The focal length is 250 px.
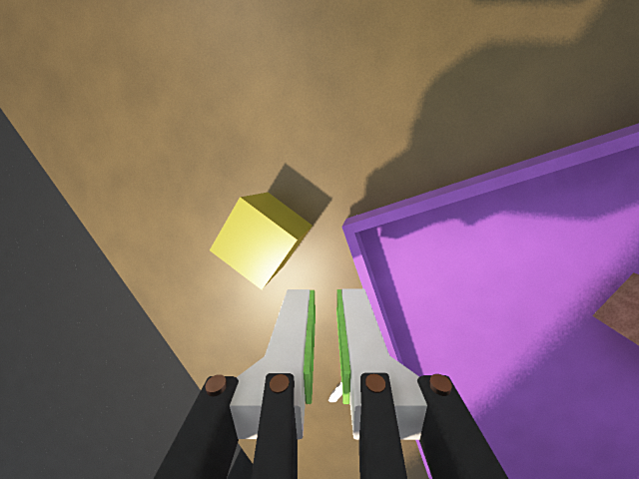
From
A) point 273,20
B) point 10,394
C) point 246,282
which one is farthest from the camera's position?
point 10,394

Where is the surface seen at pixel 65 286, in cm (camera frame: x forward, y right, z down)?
(124.6, -127.3, 23.8)

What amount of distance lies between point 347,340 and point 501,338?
0.388 feet

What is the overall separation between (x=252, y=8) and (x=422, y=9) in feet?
0.273

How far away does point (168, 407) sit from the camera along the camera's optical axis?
1324 mm

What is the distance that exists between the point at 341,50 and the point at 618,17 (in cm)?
11.3

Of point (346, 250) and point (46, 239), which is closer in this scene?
point (346, 250)

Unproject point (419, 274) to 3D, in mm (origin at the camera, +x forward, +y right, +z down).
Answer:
(141, 57, 20)

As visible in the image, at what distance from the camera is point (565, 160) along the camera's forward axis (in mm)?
98

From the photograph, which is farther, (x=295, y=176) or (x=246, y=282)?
(x=246, y=282)

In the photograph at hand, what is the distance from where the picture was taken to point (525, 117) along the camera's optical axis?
0.379 feet

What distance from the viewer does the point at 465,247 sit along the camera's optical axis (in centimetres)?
13.2

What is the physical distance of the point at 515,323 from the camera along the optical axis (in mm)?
137

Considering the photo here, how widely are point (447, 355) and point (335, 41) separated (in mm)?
183

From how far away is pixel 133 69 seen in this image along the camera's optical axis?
5.75 inches

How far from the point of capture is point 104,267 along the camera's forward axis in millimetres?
1163

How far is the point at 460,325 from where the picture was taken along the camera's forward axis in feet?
0.470
